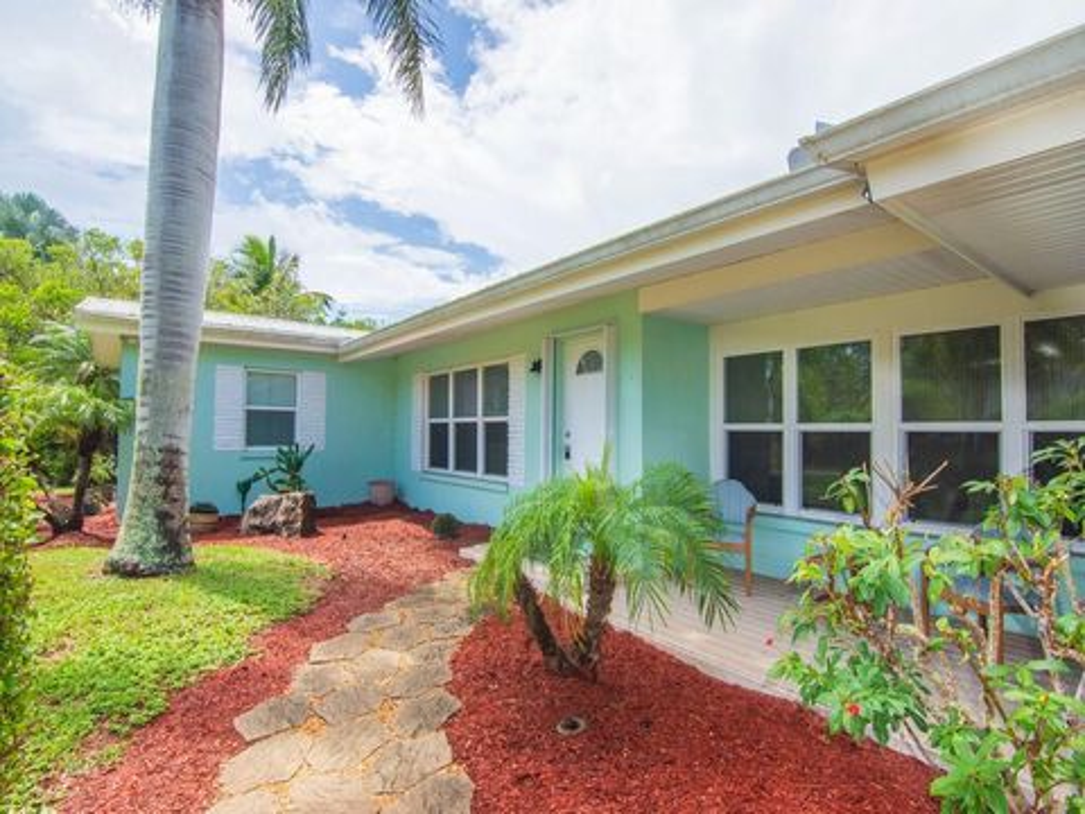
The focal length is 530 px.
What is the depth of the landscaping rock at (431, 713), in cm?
289.1
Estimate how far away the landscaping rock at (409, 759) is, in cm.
247.9
